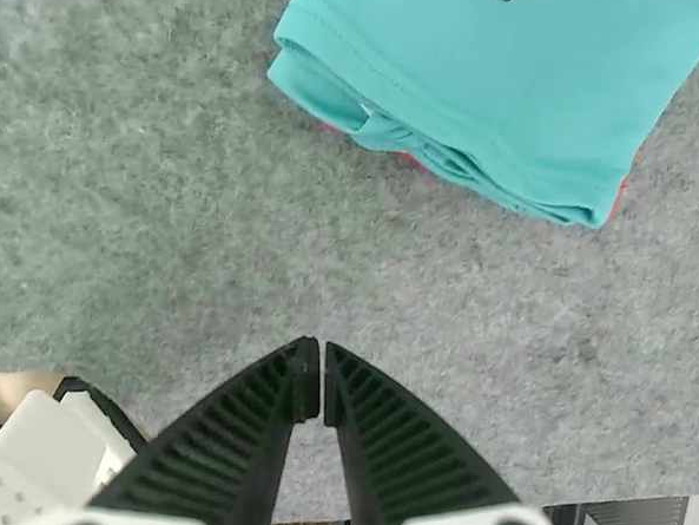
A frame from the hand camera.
More than 510 mm between the camera and pixel (584, 31)? Yes or no?
No
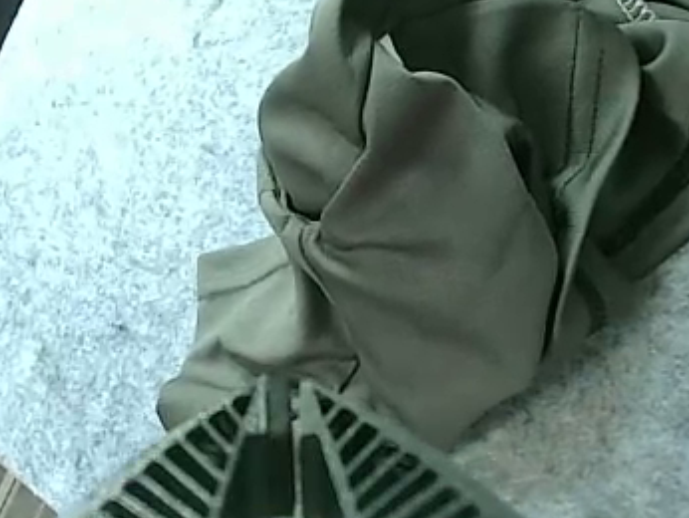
More than 500 mm between the camera and pixel (634, 437)? Yes or no?
No
